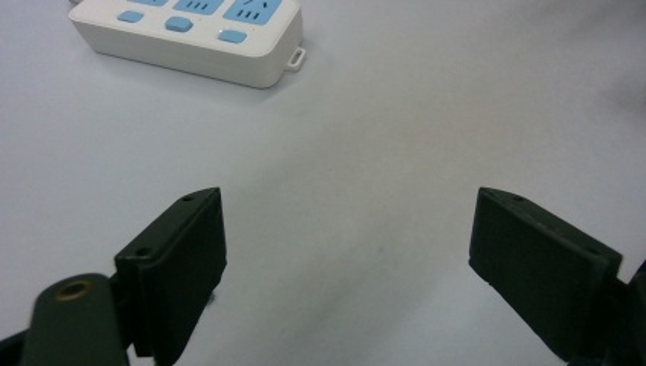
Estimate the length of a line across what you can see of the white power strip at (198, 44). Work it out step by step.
Real size ≈ 16.4 cm
Opposite edges: (89, 44), (299, 44)
Size in the image = 299 - 89 = 210 px
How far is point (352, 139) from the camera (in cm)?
21.0
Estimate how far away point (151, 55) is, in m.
0.244
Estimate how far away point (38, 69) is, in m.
0.254
